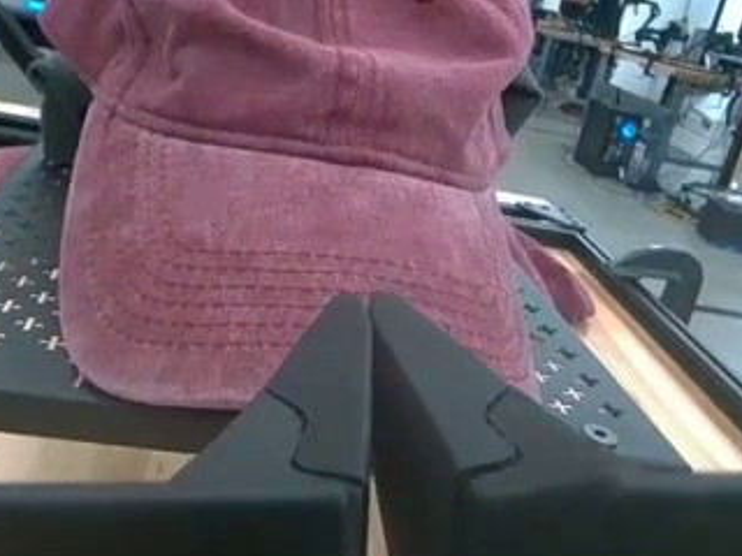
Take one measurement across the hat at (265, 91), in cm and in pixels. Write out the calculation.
Actual span: about 13.2 cm
Endpoints: (96, 98), (511, 82)
Span in the image = sqrt((511 - 96)^2 + (98 - 82)^2) = 415 px
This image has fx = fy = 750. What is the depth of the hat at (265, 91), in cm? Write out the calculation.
Depth = focal length * actual span / span in the image = 750 * 13.2 / 415 = 23.9 cm
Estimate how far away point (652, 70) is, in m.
5.154
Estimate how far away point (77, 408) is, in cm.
17.5
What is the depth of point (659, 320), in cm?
61.5
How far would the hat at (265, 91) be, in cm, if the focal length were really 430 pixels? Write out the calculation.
Depth = focal length * actual span / span in the image = 430 * 13.2 / 415 = 13.7 cm
